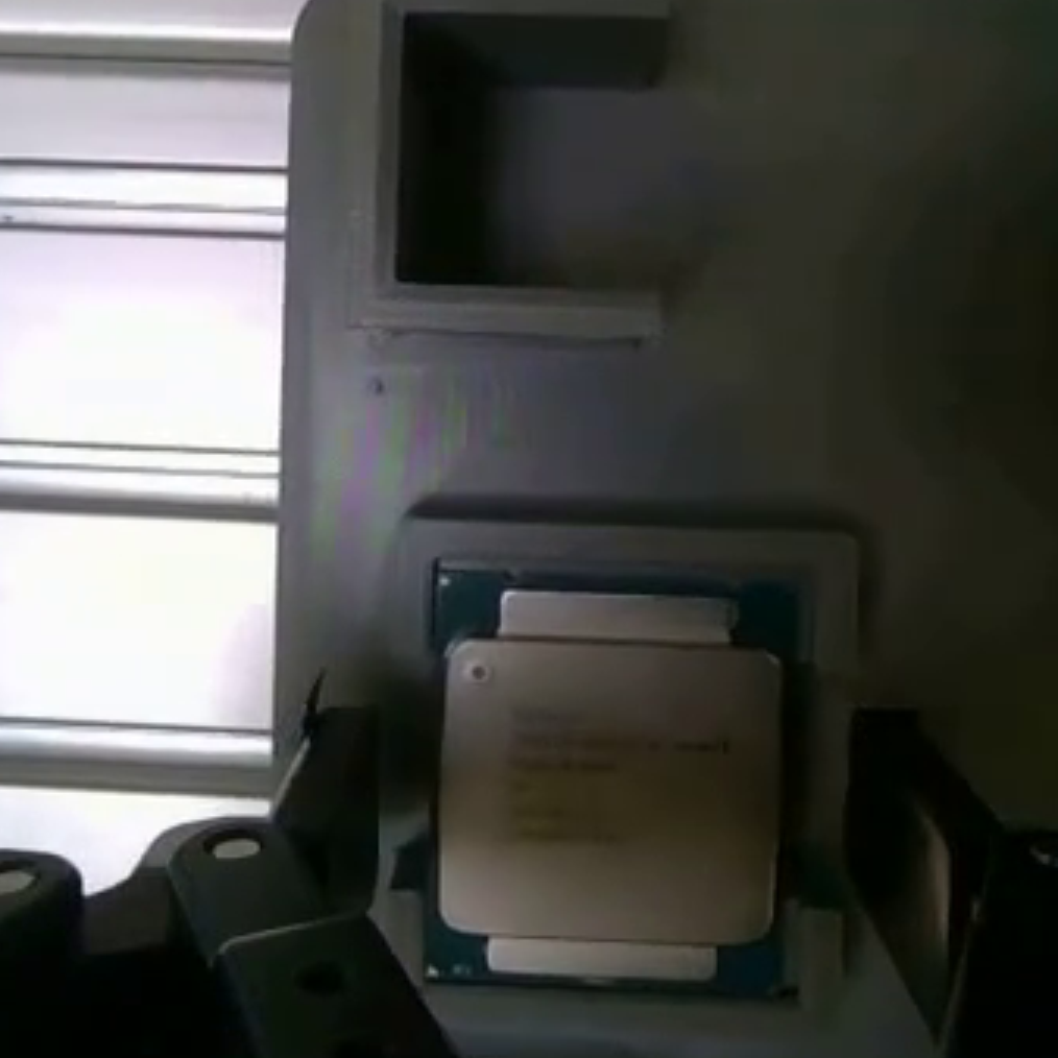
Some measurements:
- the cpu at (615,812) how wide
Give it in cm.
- Around 4.2 centimeters.
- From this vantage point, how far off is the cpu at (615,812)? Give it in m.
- Around 0.152 meters.
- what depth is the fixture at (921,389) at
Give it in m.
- Around 0.164 meters.
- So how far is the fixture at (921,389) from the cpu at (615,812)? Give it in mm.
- Around 67 millimeters.
